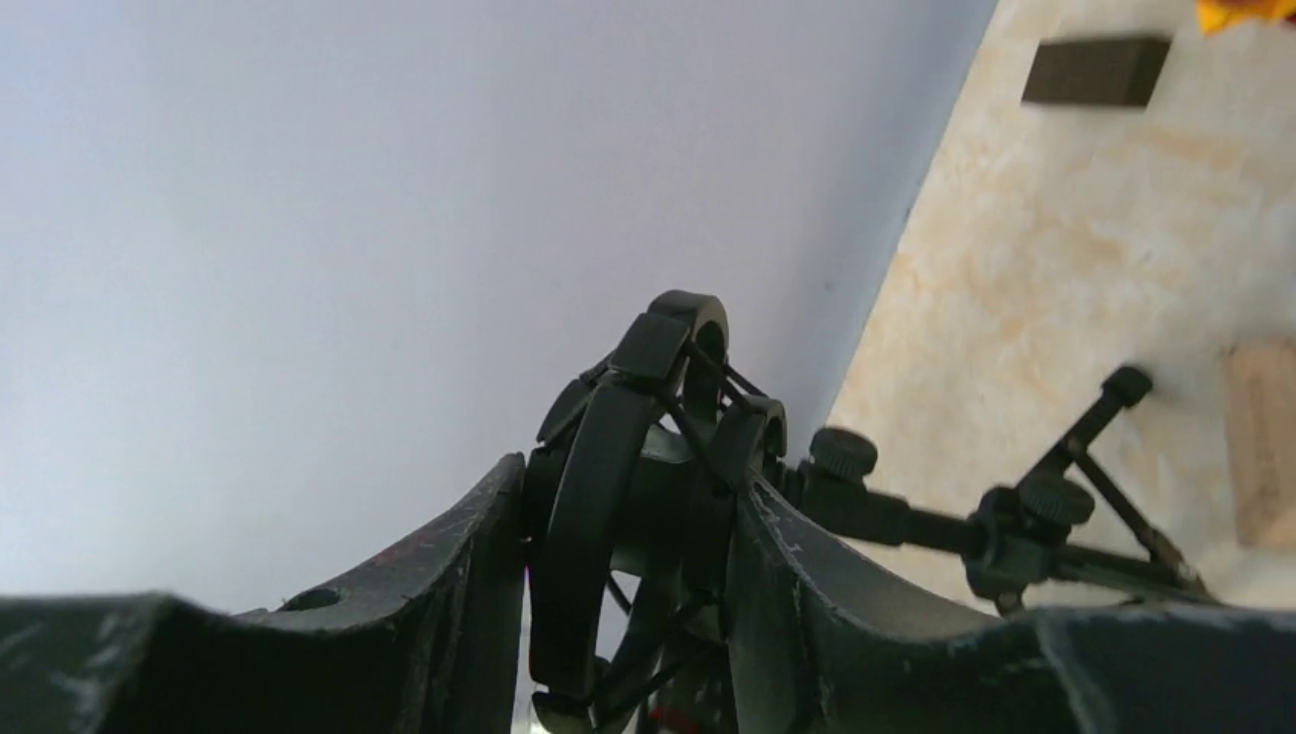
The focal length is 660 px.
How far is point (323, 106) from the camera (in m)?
0.373
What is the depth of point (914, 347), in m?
0.431
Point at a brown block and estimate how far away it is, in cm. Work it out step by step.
Pixel: (1257, 363)
Endpoints: (1260, 343), (1260, 546)
Apparent size = 546 − 343 = 203 px
True size ≈ 7.5 cm
Depth = focal length × true size ÷ apparent size = 660 × 7.5 ÷ 203 = 24.4 cm
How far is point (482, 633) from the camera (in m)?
0.077
